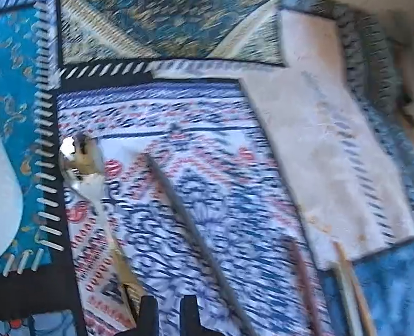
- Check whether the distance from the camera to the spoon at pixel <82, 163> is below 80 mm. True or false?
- False.
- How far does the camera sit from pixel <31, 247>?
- Its depth is about 170 mm.
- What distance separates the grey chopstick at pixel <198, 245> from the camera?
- That's 205 mm.
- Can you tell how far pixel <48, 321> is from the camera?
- 150 mm from the camera.
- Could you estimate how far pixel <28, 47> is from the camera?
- 255 mm or so.
